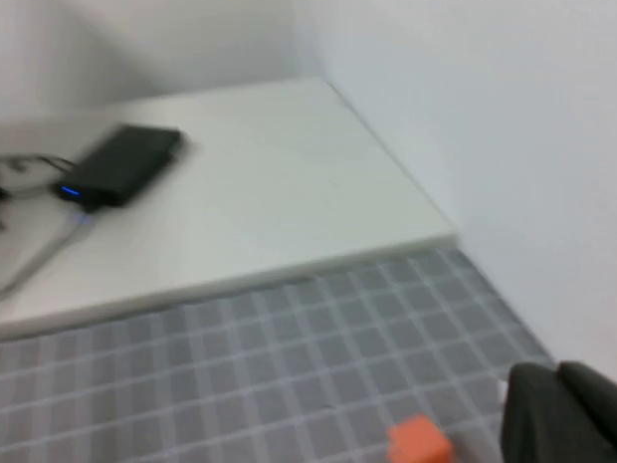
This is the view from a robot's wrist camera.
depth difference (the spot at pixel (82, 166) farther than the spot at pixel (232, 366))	29 centimeters
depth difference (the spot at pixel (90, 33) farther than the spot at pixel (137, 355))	51 centimeters
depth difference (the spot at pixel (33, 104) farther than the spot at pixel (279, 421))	63 centimeters
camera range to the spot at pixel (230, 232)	80 centimeters
